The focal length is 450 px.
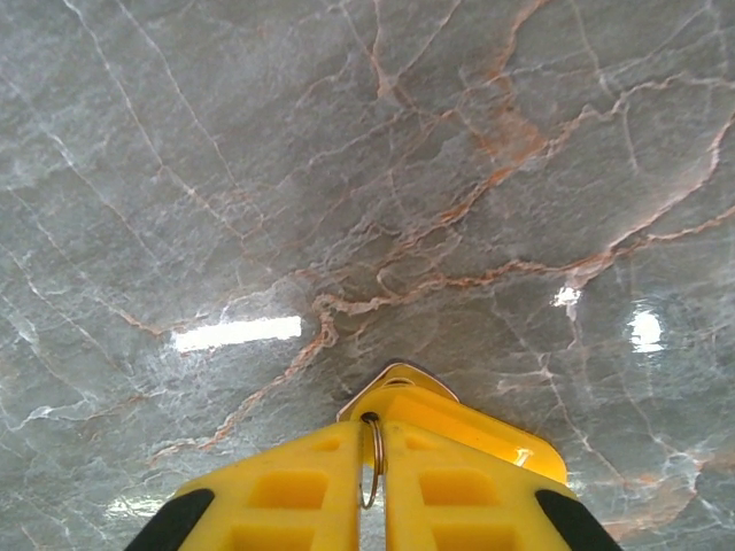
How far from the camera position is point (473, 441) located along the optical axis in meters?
0.093

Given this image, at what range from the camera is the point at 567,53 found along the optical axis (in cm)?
7.1

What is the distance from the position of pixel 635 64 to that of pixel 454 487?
0.074 m

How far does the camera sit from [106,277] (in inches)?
3.66

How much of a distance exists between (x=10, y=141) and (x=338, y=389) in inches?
3.17

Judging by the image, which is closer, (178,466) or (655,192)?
(655,192)

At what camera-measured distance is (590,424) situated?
3.69 inches

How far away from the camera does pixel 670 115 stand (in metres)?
0.072

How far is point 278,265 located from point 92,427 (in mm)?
66

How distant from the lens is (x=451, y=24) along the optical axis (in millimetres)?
71

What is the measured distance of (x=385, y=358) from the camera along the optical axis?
93mm

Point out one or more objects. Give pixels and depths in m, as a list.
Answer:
- yellow key (471, 419): 0.094 m

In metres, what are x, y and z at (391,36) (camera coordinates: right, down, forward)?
(0.003, -0.038, 0.073)

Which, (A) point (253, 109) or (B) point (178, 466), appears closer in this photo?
(A) point (253, 109)

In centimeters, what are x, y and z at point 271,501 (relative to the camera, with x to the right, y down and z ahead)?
(-1.6, 3.6, 7.0)

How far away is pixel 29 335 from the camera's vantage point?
0.100 meters

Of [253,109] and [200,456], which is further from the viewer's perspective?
[200,456]
